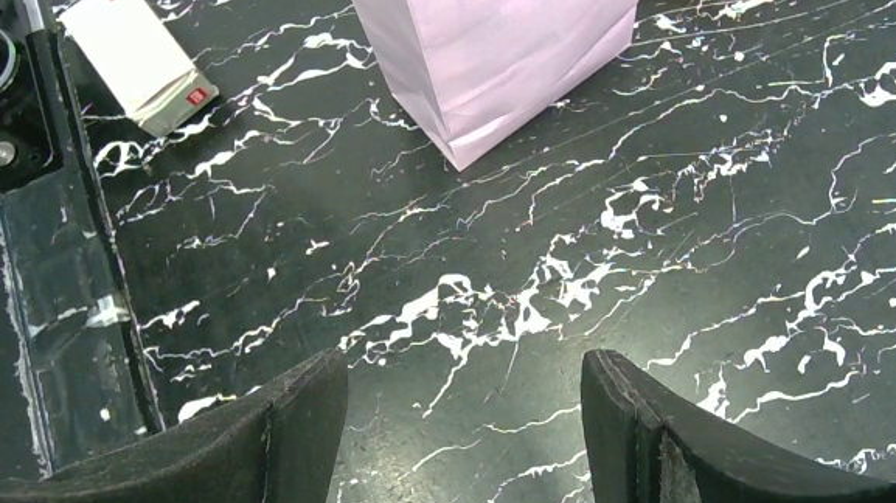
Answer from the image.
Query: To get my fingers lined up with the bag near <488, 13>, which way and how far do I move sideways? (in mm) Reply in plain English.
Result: Roughly 7 mm right for the bag near <488, 13>.
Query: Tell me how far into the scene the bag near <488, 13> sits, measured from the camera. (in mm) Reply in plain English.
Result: It's roughly 273 mm from the lens.
